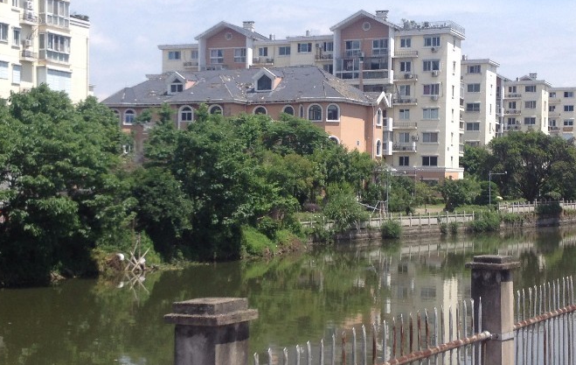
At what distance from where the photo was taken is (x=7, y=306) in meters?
23.9

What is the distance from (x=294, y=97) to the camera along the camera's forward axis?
5172cm

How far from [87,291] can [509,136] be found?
3829 centimetres

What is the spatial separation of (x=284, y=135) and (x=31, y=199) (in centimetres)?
2118

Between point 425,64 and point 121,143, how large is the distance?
32204mm

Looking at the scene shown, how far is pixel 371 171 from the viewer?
1885 inches

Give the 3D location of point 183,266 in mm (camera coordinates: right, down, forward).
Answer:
(-3701, 2976, 32549)

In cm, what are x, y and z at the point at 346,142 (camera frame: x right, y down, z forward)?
(331, -229, 5210)

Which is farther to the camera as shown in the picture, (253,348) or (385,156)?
(385,156)

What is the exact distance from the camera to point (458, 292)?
2803 cm

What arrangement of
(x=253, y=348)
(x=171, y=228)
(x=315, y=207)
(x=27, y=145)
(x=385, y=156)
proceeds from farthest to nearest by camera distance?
(x=385, y=156) > (x=315, y=207) > (x=171, y=228) > (x=27, y=145) > (x=253, y=348)

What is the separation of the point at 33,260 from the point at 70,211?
6.82ft

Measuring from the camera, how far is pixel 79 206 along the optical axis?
28.1 meters

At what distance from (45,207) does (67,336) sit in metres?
7.05

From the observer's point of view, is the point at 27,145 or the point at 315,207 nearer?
the point at 27,145

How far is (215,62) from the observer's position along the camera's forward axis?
66888 mm

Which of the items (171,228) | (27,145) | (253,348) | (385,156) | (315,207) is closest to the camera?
(253,348)

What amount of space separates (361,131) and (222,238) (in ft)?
70.2

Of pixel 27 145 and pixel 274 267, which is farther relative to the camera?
pixel 274 267

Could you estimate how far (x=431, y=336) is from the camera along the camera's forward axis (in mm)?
5132

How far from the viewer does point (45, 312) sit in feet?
76.4

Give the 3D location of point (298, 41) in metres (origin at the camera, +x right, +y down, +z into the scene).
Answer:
(0.76, -10.31, 66.80)

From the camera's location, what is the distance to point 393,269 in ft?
113
